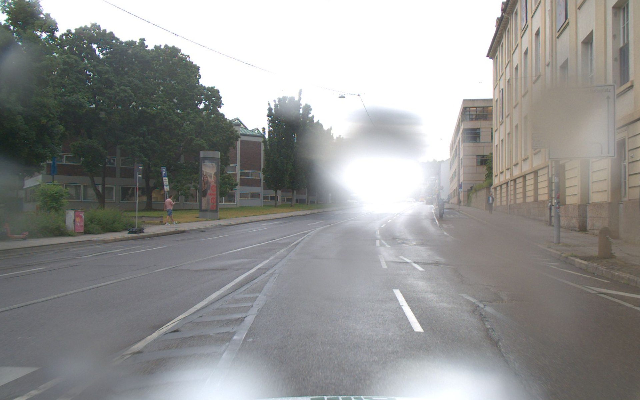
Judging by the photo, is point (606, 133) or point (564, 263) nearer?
point (564, 263)

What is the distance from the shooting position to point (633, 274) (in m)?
10.3

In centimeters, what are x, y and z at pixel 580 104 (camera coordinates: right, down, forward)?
(828, -286, 1750)

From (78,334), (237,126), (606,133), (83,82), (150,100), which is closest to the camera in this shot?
(78,334)

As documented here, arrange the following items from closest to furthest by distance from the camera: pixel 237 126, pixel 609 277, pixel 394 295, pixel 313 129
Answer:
1. pixel 394 295
2. pixel 609 277
3. pixel 237 126
4. pixel 313 129

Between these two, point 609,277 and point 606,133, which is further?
point 606,133

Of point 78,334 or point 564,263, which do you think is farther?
point 564,263

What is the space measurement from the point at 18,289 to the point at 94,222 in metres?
15.8

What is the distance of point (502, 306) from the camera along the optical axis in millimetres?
7880

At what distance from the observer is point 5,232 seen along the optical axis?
19.3 metres

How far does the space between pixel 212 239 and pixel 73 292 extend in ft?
42.0

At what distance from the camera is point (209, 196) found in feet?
129

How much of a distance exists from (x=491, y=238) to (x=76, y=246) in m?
15.7

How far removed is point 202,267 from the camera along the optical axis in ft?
41.2

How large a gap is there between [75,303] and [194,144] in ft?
144

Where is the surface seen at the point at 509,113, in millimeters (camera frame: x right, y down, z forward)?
(17047, -7305, 49772)

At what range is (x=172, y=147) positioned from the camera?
49.9m

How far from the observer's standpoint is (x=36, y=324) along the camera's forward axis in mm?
6774

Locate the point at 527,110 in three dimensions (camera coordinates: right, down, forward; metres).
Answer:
(15.26, -6.23, 40.65)

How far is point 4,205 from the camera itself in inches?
872

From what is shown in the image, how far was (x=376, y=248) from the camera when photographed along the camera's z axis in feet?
54.6

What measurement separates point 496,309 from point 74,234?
65.0ft

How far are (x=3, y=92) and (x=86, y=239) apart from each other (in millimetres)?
13069
